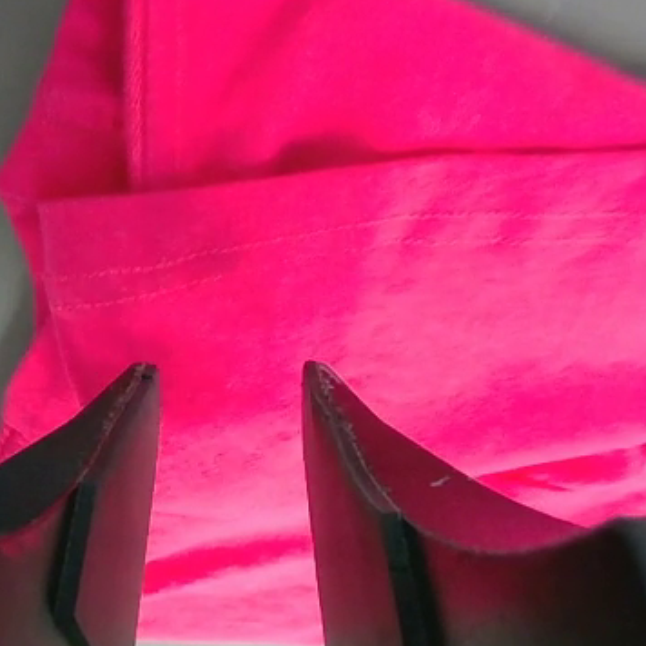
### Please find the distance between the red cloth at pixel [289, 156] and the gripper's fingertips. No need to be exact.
About 5 cm straight-line.

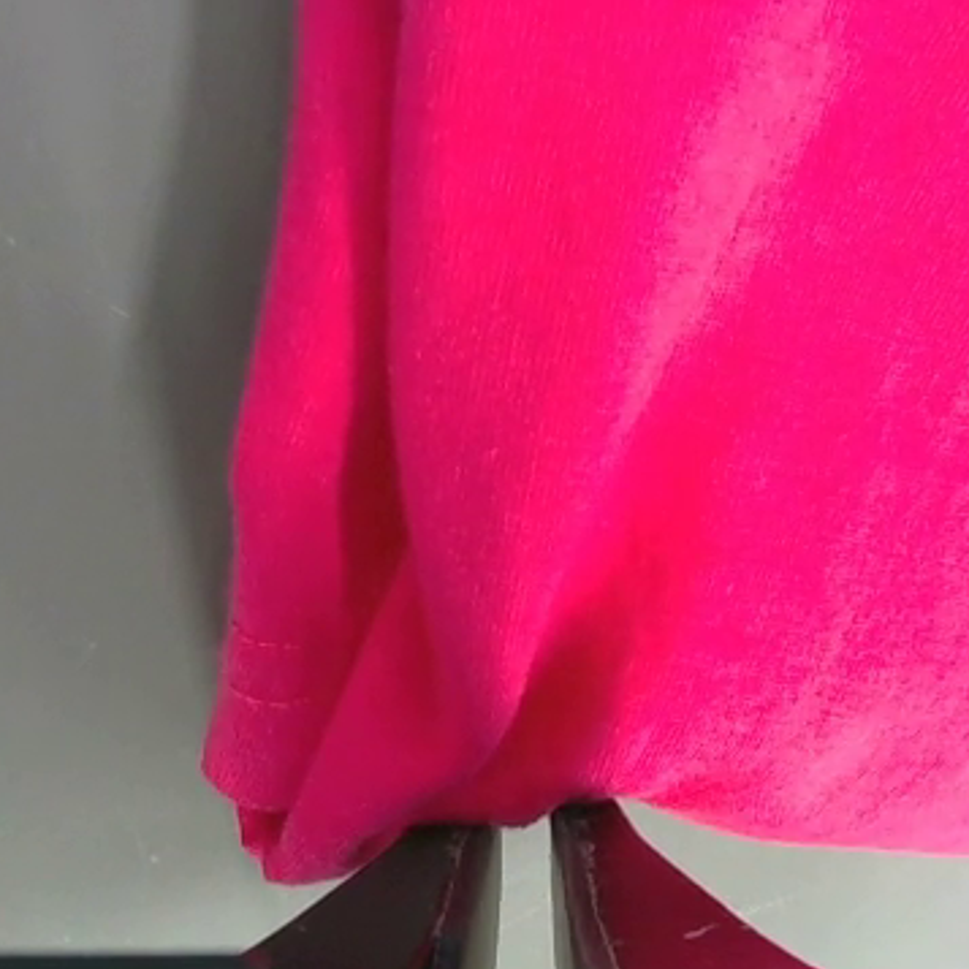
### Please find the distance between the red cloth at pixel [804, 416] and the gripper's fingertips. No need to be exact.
About 6 cm straight-line.

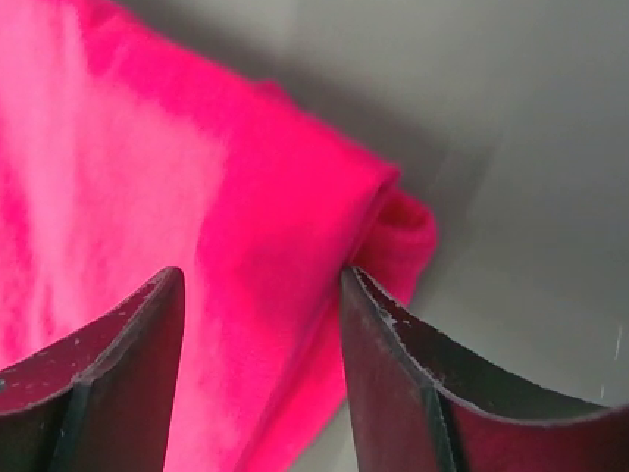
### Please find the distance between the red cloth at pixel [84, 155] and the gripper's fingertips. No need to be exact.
About 8 cm straight-line.

